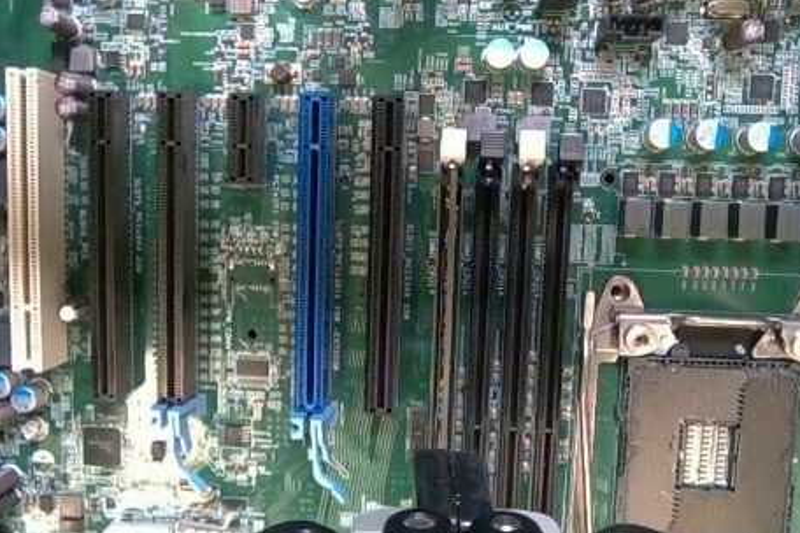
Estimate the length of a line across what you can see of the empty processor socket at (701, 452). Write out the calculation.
Real size ≈ 4.9 cm
Endpoints: (622, 446), (792, 459)
Apparent size = √((792 − 622)² + (459 − 446)²) = 170 px
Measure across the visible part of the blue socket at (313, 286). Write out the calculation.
Real size ≈ 9.0 cm
Endpoints: (312, 414), (316, 92)
Apparent size = √((316 − 312)² + (414 − 92)²) = 322 px
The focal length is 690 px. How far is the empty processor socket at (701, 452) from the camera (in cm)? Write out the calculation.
Distance = focal length × real size / apparent size = 690 × 4.9 / 170 = 19.9 cm
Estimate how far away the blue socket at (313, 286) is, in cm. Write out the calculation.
Distance = focal length × real size / apparent size = 690 × 9.0 / 322 = 19.3 cm
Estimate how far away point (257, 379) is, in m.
0.21
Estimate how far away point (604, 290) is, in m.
0.20
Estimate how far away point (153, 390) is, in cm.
20.9
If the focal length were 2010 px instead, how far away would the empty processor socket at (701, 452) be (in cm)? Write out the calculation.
Distance = focal length × real size / apparent size = 2010 × 4.9 / 170 = 57.9 cm
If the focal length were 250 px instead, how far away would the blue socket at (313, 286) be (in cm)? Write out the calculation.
Distance = focal length × real size / apparent size = 250 × 9.0 / 322 = 7.0 cm
